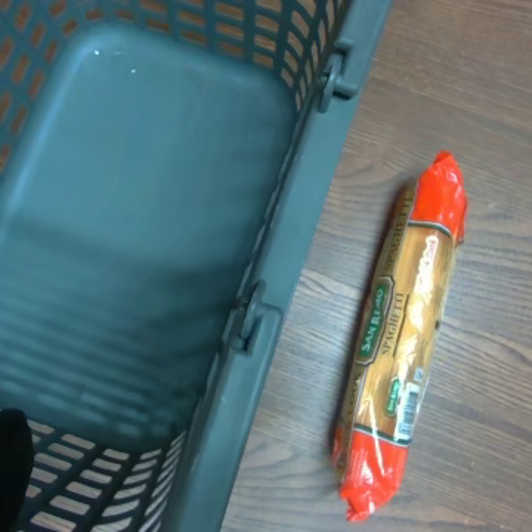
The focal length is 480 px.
- the basket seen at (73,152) offset from gripper (L/R): Left: 18.8 cm
- end effector to the basket axial: 37.0 cm
